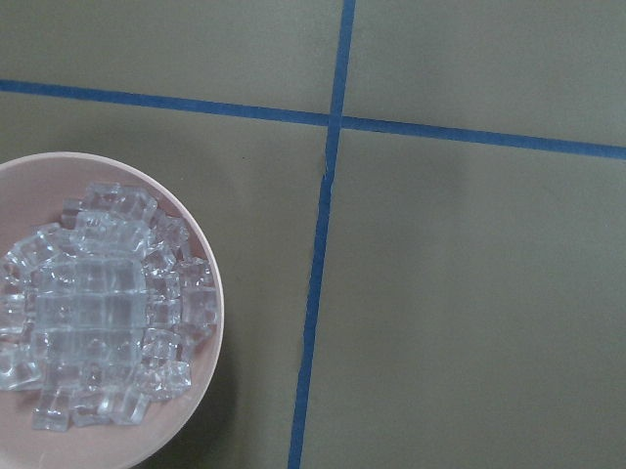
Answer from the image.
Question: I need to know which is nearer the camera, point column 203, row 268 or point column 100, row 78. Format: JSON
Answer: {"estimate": "point column 203, row 268"}

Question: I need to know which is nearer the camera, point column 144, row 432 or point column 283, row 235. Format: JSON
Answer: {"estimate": "point column 144, row 432"}

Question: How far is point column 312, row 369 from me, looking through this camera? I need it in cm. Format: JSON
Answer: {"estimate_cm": 36.6}

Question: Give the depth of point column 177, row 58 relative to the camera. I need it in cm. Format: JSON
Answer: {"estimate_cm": 37.9}

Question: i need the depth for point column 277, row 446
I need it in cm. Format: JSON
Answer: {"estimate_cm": 36.3}

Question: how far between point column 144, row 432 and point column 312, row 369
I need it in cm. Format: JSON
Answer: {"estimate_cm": 13.1}

